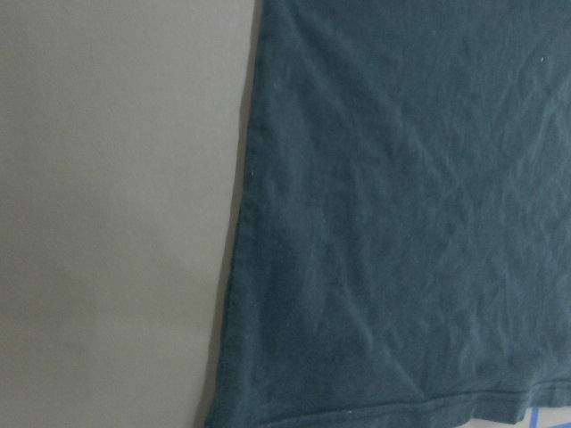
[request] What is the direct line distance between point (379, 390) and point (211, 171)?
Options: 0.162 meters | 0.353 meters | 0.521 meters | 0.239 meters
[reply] 0.162 meters
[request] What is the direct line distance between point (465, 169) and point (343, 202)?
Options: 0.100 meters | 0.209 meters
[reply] 0.100 meters
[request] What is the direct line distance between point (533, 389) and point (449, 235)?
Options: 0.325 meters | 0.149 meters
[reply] 0.149 meters
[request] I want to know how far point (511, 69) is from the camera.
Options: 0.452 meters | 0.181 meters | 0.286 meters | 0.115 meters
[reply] 0.286 meters
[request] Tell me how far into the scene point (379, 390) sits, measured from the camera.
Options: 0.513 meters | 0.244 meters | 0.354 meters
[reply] 0.244 meters
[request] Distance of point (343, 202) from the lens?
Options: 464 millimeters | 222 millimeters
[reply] 222 millimeters
